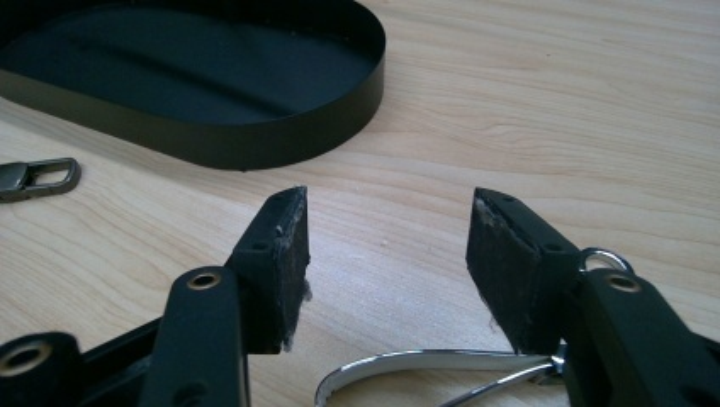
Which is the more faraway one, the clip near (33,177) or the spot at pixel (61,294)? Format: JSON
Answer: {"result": "clip near (33,177)"}
